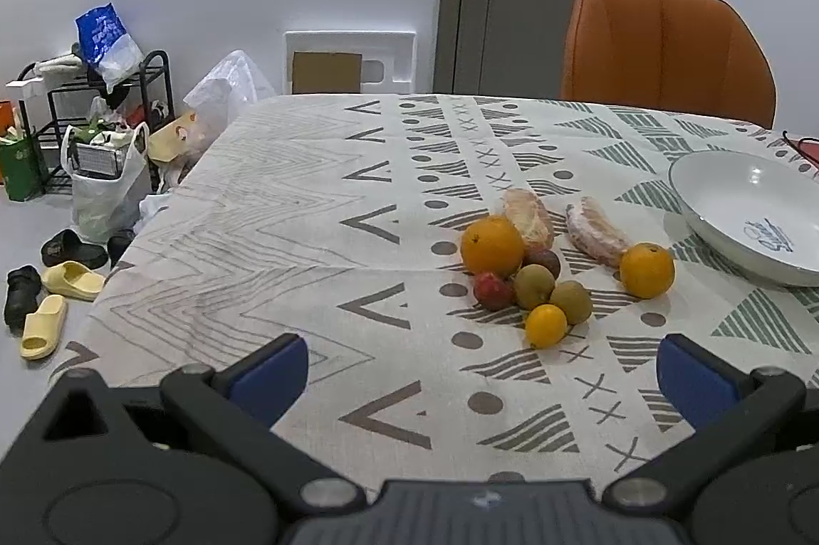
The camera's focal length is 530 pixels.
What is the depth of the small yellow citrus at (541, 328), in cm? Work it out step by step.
Physical size ≈ 2.5 cm
Endpoints: (526, 336), (565, 316)
Size in the image = √((565 - 526)² + (336 - 316)²) = 44 px
Distance from the camera = focal length · physical size / size in the image = 530 · 2.5 / 44 = 30.1 cm
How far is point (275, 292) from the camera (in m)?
0.31
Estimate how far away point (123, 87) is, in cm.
150.8
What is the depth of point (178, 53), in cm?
161.4
